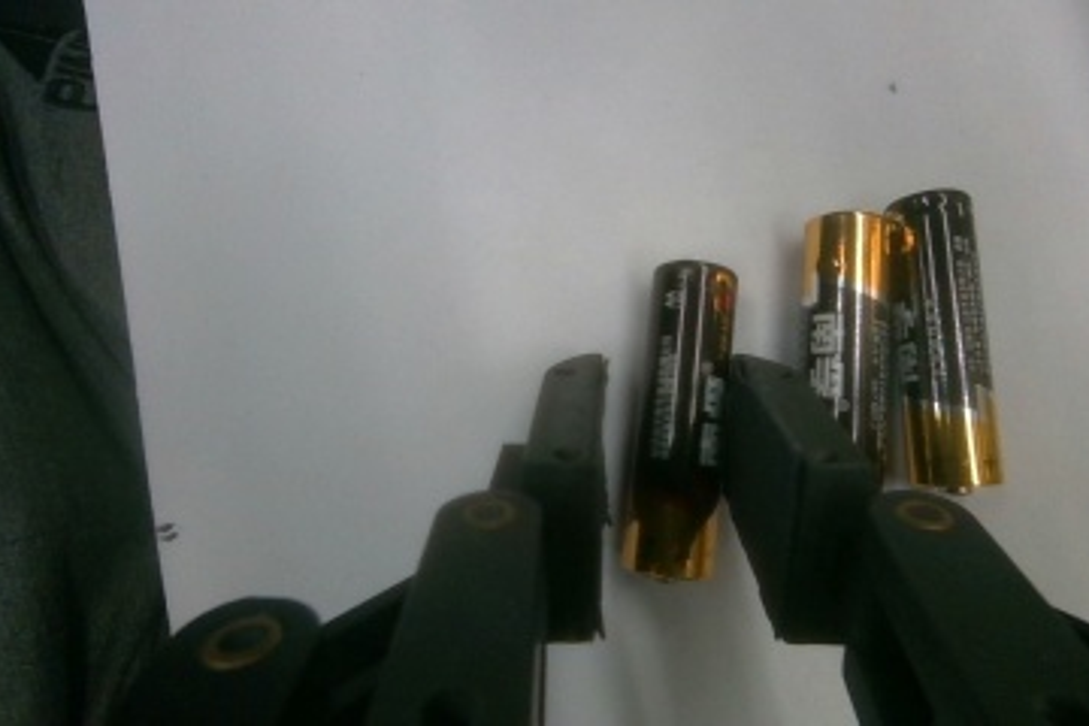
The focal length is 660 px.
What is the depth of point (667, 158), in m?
0.12
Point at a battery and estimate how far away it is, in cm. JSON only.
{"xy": [673, 488], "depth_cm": 9.1}
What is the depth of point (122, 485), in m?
0.19
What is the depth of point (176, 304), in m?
0.11
